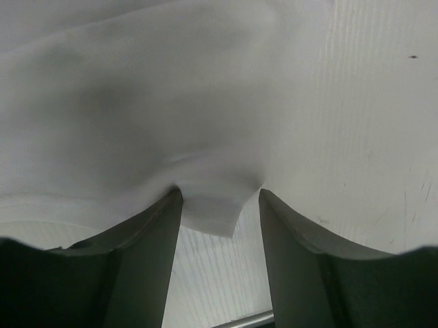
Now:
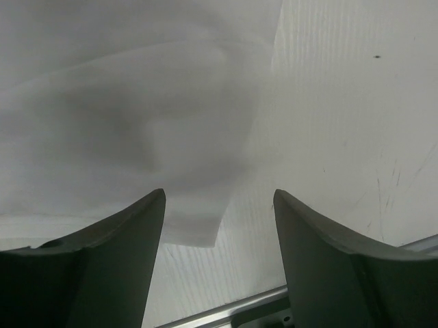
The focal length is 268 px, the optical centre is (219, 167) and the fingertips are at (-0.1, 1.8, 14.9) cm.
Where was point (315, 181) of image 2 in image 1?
[334, 195]
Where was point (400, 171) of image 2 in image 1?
[431, 185]
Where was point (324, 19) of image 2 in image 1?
[354, 12]
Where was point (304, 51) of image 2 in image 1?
[328, 50]
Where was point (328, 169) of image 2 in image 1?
[350, 182]
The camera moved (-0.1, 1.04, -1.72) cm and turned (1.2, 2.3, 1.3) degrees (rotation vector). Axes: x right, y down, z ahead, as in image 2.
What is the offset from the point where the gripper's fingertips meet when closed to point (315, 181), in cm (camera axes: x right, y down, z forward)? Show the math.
In image 1: (334, 195)
Lens distortion: small
Corrected for the turn = (334, 195) rotated by (-1.2, -2.3, -1.3) degrees = (322, 198)
Shift in y = 198 - 181 = 17 px
Pixels from centre = 198 - 167 = 31 px
Depth = (focal length * move down - pixels from centre * move ahead) / shift = (268 * 1.04 - 31 * (-1.72)) / 17 = (278.72 - (-53.32)) / 17 = 332.04 / 17 = 19.5 cm
Right of the camera = (x - centre x) * depth / focal length = (315 - 219) * 19.5 / 268 = 7.0 cm
Down from the camera = (y - centre y) * depth / focal length = (181 - 167) * 19.5 / 268 = 1.0 cm
Offset = (right, down, depth) - fingertips = (7.0, 1.0, 19.5) - (-0.1, 1.8, 14.9) = (7.1, -0.8, 4.6) cm
Between the fingers? no
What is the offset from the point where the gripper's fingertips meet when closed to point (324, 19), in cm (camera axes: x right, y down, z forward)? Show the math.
In image 1: (354, 12)
Lens distortion: small
Corrected for the turn = (354, 12) rotated by (-1.2, -2.3, -1.3) degrees = (336, 19)
Shift in x = 336 - 324 = 12 px
Pixels from centre = 336 - 219 = 117 px
Depth = (focal length * move right - pixels from centre * move ahead) / shift = (268 * (-0.1) - 117 * (-1.72)) / 12 = (-26.8 - (-201.24)) / 12 = 174.44 / 12 = 14.5 cm
Right of the camera: about 5.8 cm
Down from the camera: about -8.1 cm
Offset = (right, down, depth) - fingertips = (5.8, -8.1, 14.5) - (-0.1, 1.8, 14.9) = (5.9, -9.9, -0.4) cm
Between the fingers? no
